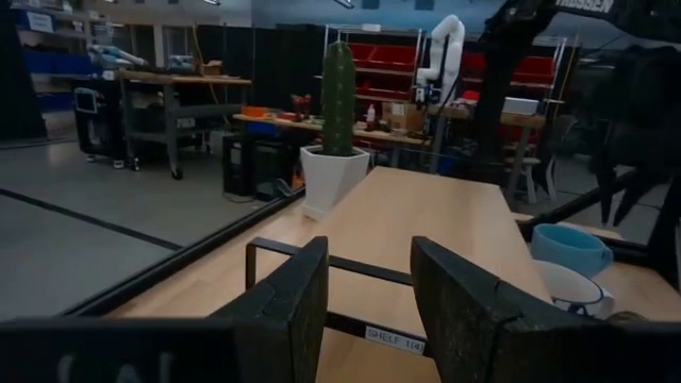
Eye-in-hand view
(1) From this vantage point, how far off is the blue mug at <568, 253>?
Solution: 447 mm
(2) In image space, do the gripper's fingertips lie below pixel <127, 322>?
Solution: no
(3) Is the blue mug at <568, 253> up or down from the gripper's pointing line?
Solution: down
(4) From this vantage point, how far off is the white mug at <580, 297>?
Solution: 328 mm
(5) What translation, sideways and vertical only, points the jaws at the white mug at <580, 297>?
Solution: 218 mm to the right; 149 mm down
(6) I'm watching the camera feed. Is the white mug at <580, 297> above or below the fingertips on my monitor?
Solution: below
